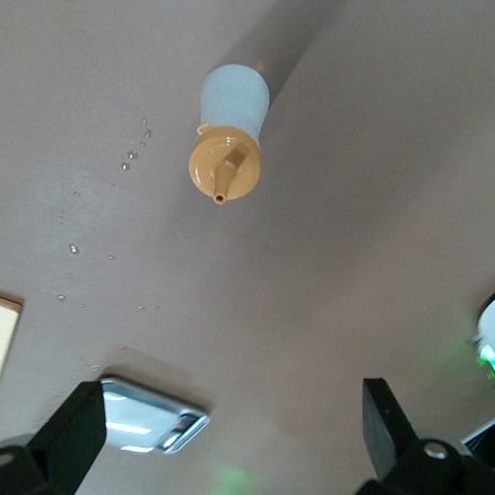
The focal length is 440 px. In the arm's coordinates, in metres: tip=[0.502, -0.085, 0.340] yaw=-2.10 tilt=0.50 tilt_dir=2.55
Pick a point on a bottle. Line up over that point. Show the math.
Bottle: pixel (229, 122)
Where the gripper would land: (253, 158)
Offset right in the picture ≈ -0.018 m
Offset up in the picture ≈ 0.017 m
Picture right, in the arm's axes = (cos(yaw), sin(yaw)) = (cos(-2.10), sin(-2.10)) = (-0.505, -0.863)
Picture up, in the arm's axes = (-sin(yaw), cos(yaw)) = (0.863, -0.505)
Move = offset right × picture right + offset up × picture up = -0.018 × (-0.505, -0.863) + 0.017 × (0.863, -0.505) = (0.024, 0.007) m
Target = tip + move = (0.502, -0.085) + (0.024, 0.007) = (0.526, -0.078) m
Distance to move = √(0.024² + 0.007²) = 0.025 m
Already lined up (within 0.02 m)? 0.025 ≥ 0.02, so no
